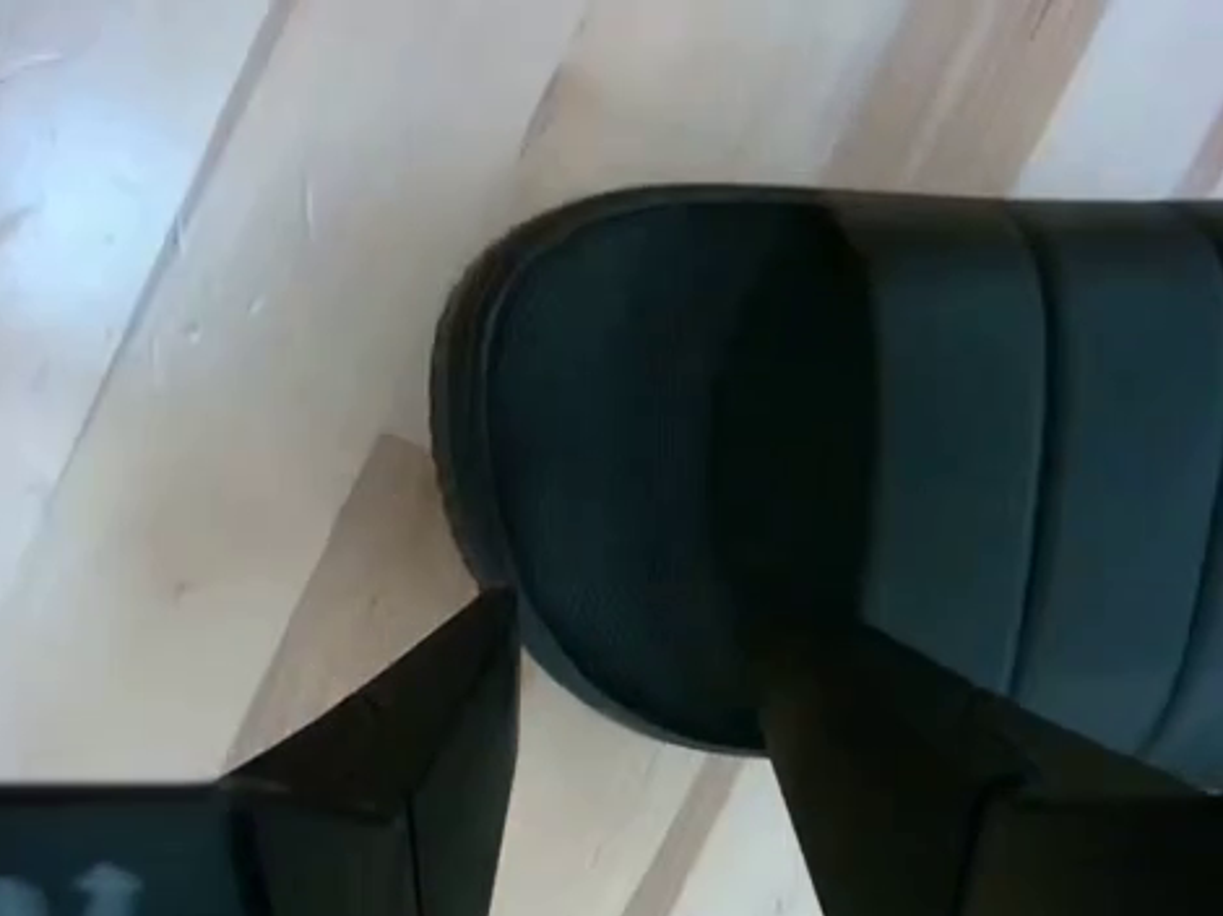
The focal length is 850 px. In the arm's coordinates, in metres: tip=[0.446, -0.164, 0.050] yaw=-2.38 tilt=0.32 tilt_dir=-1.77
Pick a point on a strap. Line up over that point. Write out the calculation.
Strap: pixel (625, 662)
Going straight down, the gripper lands at: (588, 571)
Gap right in the picture ≈ 0.006 m
Gap up in the picture ≈ -0.015 m
Picture right, in the arm's axes = (cos(yaw), sin(yaw)) = (cos(-2.38), sin(-2.38)) = (-0.724, -0.690)
Picture up, in the arm's axes = (-sin(yaw), cos(yaw)) = (0.690, -0.724)
Move = gap right * picture right + gap up * picture up = 0.006 * (-0.724, -0.690) + (-0.015) * (0.690, -0.724) = (-0.015, 0.007) m
New position = tip + move = (0.446, -0.164) + (-0.015, 0.007) = (0.431, -0.157) m
Length of the move = sqrt((-0.015)^2 + 0.007^2) = 0.017 m
Lined up before moving (within 0.02 m)? 0.017 < 0.02, so yes
